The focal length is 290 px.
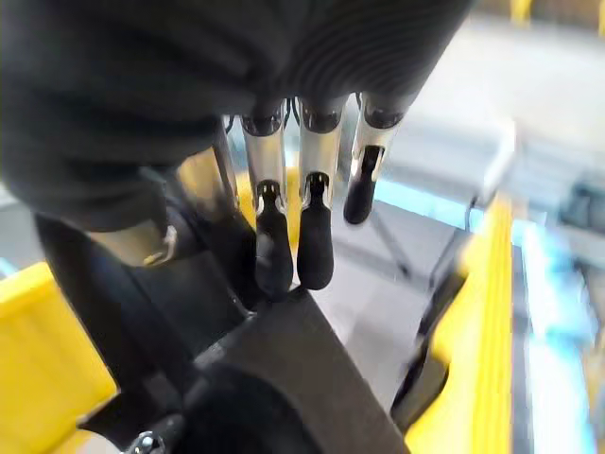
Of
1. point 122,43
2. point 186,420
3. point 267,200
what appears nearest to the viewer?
point 122,43

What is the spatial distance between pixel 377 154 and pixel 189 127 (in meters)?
0.097

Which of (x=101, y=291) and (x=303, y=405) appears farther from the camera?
(x=101, y=291)

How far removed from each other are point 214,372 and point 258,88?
0.099 m

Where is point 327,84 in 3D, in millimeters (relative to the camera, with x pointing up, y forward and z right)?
(33, 63, 8)

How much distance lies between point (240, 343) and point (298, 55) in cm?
8.8

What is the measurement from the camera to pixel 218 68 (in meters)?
0.048

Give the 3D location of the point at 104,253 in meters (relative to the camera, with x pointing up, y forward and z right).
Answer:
(-0.008, 0.146, -0.095)

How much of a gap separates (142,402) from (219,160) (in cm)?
10.1

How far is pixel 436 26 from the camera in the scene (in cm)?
6.4

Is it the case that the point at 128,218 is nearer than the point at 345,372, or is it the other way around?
the point at 128,218

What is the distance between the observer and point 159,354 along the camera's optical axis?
0.355 feet

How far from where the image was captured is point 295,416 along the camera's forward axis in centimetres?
10.5

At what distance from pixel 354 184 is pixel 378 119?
0.048 metres

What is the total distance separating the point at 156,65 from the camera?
4.4 cm

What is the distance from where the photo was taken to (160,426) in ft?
0.426

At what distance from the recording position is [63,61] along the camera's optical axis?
39mm

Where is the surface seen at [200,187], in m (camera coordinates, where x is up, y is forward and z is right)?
(0.017, 0.096, -0.030)

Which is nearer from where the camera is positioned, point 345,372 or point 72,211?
point 72,211

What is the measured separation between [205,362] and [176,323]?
0.020 metres

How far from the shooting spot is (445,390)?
0.560 m

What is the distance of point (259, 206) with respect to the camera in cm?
11.5

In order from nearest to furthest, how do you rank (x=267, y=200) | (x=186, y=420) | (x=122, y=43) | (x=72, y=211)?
1. (x=122, y=43)
2. (x=72, y=211)
3. (x=267, y=200)
4. (x=186, y=420)
